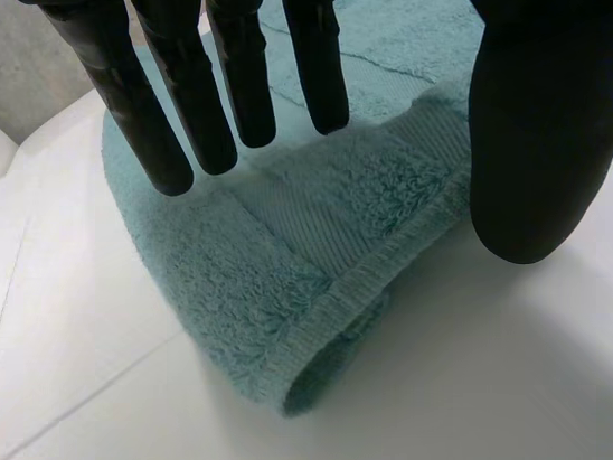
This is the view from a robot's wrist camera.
Query: Which is the closer of the two, the surface at column 413, row 407 or the surface at column 170, row 388?
Result: the surface at column 413, row 407
